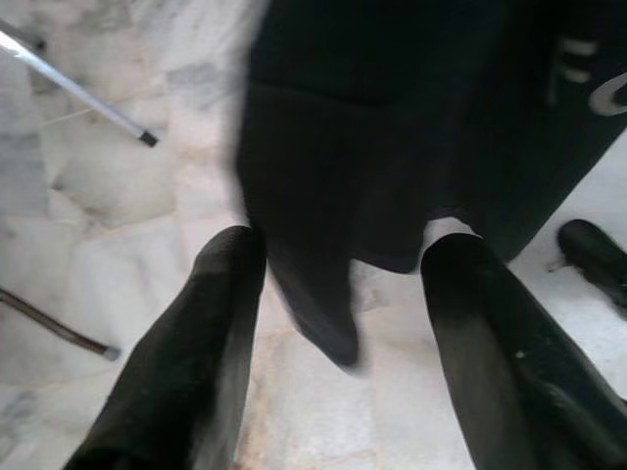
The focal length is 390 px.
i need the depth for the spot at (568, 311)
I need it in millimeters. 612 mm
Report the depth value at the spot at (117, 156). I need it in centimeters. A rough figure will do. 85 cm
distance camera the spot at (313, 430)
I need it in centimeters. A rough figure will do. 67 cm
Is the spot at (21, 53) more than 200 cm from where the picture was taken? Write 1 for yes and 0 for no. 0
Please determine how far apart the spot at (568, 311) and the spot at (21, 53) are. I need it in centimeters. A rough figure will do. 101 cm
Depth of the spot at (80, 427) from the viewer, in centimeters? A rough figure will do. 78 cm
